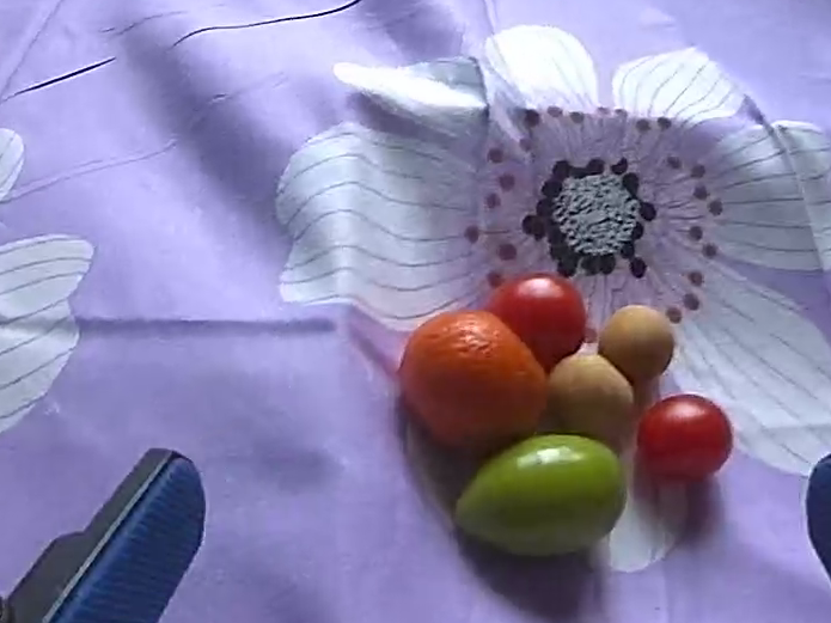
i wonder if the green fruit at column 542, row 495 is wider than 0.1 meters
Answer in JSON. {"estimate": false}
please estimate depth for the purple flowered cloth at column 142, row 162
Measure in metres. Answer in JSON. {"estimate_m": 0.257}
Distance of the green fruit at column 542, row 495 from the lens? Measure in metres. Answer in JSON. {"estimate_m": 0.177}
